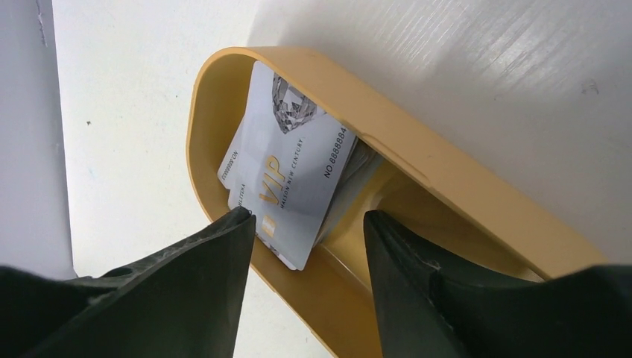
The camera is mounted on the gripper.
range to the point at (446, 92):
4.8 in
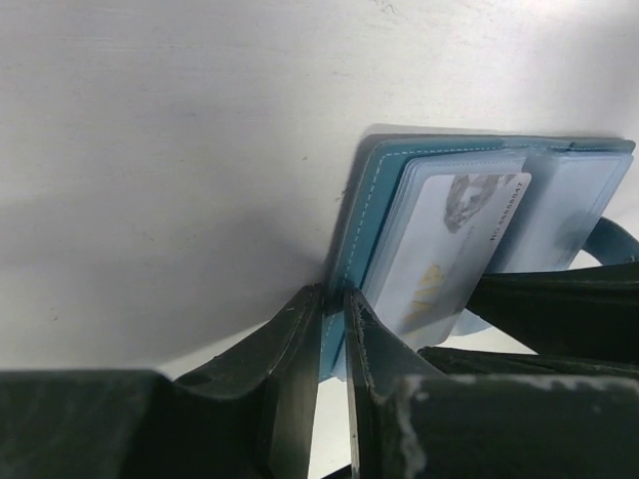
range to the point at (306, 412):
4.7 in
